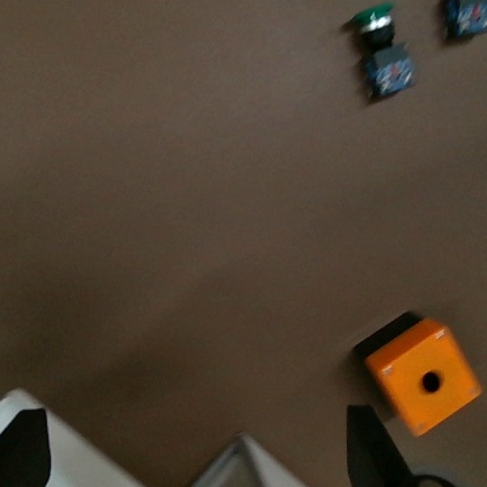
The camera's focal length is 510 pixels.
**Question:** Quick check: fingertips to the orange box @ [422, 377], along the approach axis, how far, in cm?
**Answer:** 28.4 cm

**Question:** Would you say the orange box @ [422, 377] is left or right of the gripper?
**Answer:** Right

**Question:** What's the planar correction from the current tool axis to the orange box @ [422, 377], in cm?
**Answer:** 18.7 cm to the right, then 10.8 cm down

